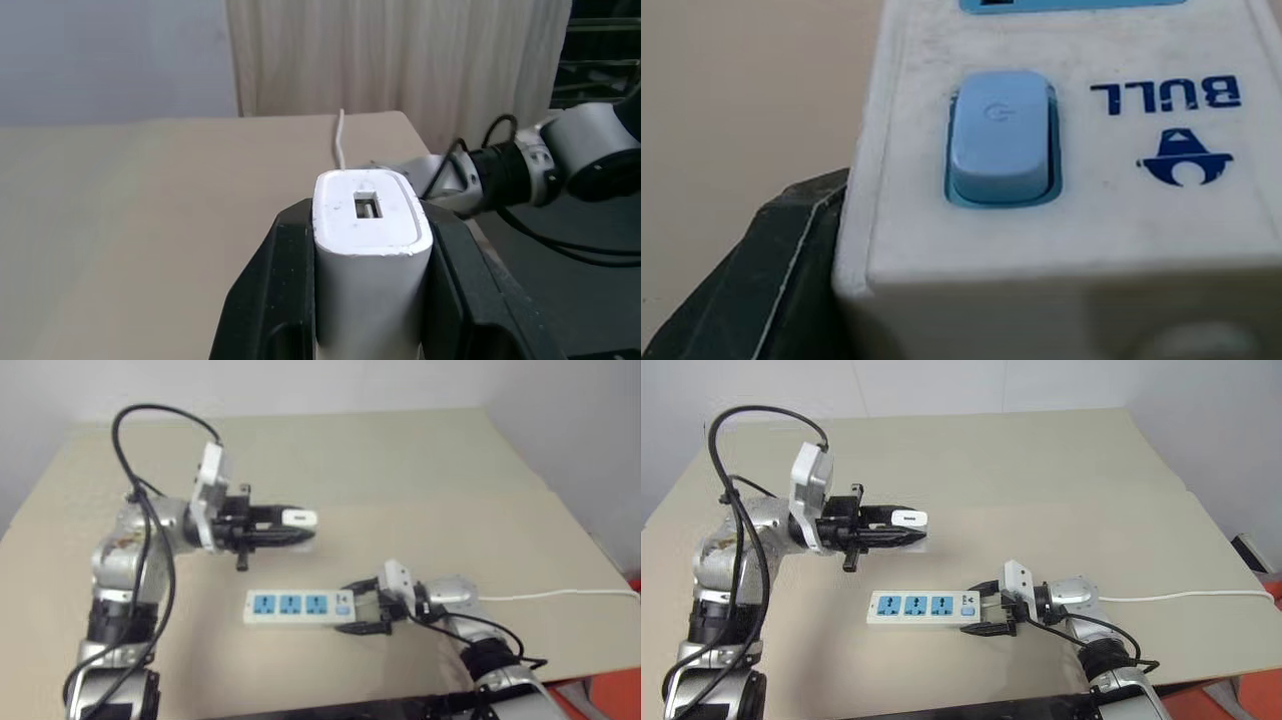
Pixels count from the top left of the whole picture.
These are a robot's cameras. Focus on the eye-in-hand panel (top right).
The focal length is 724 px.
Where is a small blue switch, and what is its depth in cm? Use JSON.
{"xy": [1001, 135], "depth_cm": 7.8}
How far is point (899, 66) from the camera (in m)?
0.09
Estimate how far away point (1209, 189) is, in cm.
7.7
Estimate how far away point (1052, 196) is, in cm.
7.7
